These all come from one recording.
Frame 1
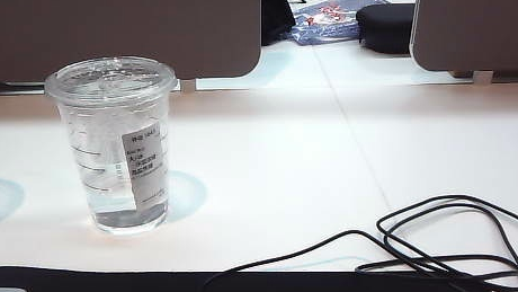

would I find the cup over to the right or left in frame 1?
Left
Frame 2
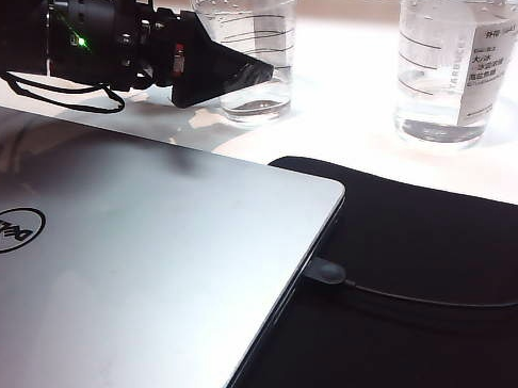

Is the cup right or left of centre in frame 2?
Right
